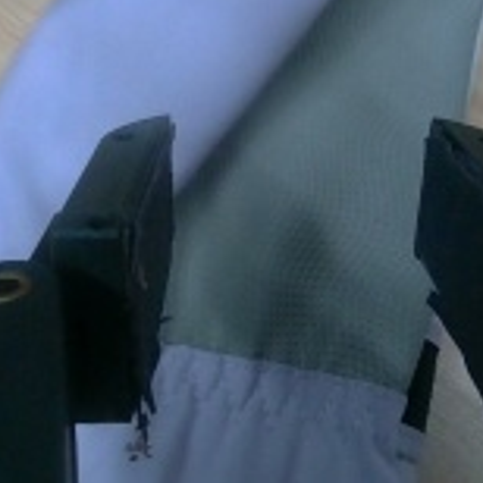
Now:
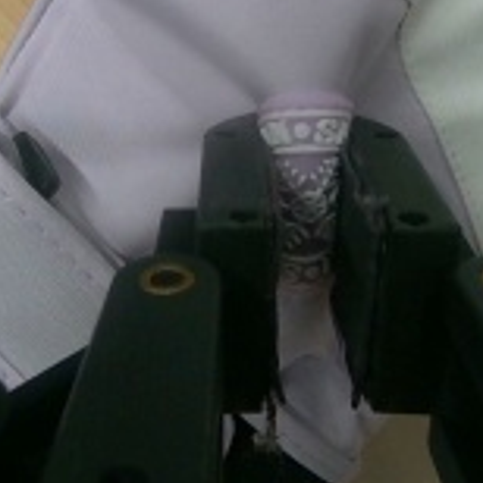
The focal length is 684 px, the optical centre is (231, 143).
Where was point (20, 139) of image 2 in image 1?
moved
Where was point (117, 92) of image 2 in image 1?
moved
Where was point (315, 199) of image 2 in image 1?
moved
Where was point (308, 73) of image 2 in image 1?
moved
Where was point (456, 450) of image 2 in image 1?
on the gripper
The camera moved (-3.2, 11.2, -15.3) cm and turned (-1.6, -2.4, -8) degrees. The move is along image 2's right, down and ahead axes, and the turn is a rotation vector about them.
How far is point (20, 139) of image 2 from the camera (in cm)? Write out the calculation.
In image 1: it moved, so can't triangulate
Depth by eye ≈ 10.5 cm
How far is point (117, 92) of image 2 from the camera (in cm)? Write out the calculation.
In image 1: it moved, so can't triangulate
Depth by eye ≈ 9.9 cm
